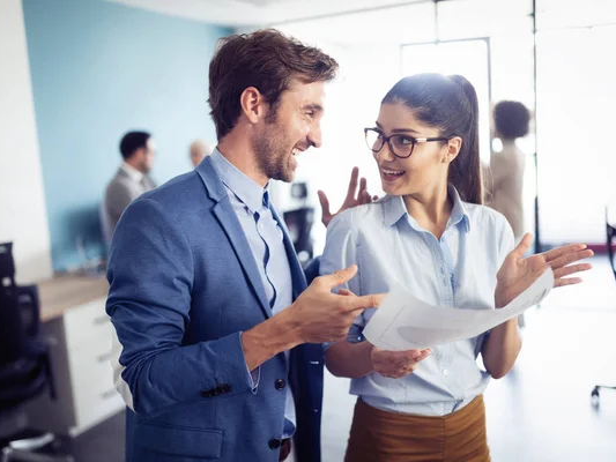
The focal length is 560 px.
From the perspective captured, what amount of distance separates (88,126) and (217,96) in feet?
11.7

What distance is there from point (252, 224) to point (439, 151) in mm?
490

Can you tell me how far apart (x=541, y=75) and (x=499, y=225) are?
524cm

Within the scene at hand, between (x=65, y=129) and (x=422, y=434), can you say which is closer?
(x=422, y=434)

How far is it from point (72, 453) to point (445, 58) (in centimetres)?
501

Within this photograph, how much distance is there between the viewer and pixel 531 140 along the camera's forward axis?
5553 mm

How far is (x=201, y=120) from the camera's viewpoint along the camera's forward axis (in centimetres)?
616

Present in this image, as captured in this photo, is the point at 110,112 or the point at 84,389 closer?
the point at 84,389

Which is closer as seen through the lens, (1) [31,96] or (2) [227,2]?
(1) [31,96]

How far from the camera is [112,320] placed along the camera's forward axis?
1.07 m

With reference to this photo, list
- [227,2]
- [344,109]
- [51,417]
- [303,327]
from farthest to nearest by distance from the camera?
[344,109] > [227,2] > [51,417] > [303,327]

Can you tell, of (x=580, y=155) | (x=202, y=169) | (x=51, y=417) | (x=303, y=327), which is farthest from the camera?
(x=580, y=155)

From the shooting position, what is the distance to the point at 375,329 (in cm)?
96

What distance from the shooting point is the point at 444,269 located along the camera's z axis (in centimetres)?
131

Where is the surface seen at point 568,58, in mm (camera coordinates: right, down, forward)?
(2954, -1964, 6400)

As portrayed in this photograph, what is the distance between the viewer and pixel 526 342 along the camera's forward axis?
194 inches

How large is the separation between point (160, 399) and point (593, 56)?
6490 mm

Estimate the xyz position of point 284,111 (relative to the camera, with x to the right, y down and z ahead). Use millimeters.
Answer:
(-54, -276, 1287)

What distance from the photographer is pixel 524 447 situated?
10.7ft

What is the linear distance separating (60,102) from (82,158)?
0.46 meters

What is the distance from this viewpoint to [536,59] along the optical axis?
532 centimetres

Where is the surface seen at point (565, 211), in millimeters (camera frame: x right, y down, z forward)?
(3312, -245, 7239)

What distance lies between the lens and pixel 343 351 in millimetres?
1268
